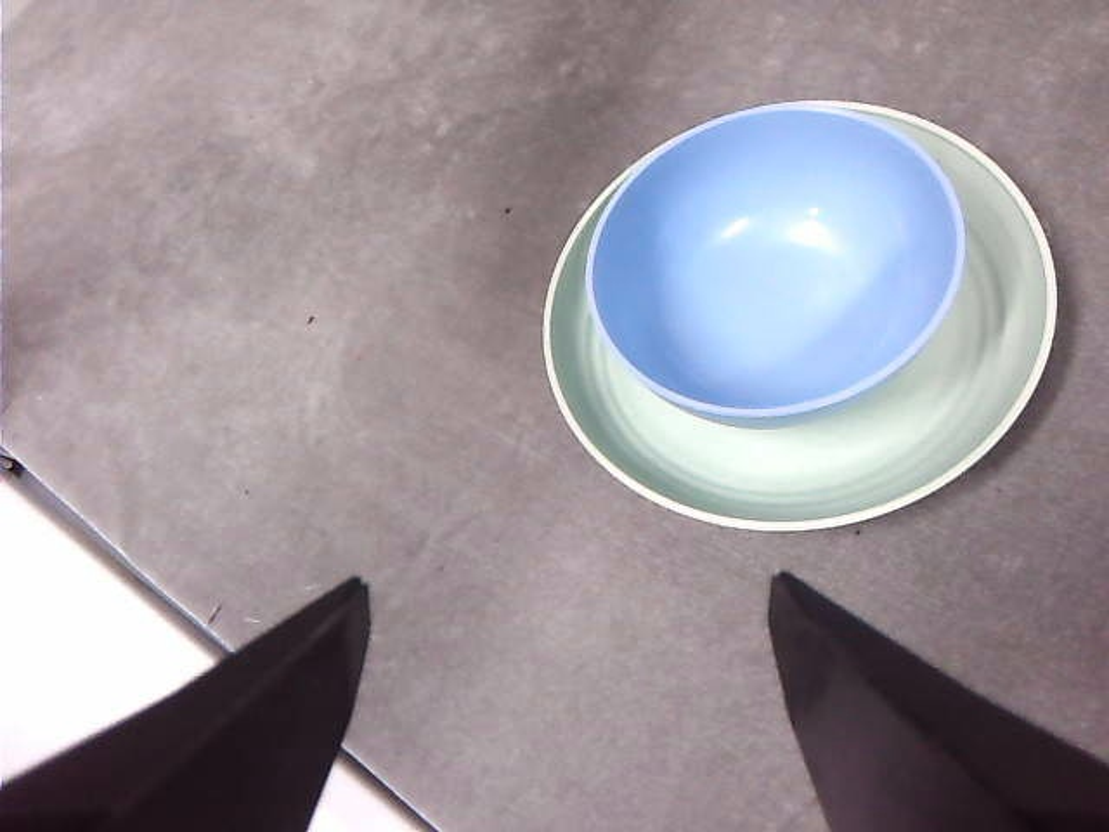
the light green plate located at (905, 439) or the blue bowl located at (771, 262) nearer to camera The light green plate
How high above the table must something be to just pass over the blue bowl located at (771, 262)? 5.4 centimeters
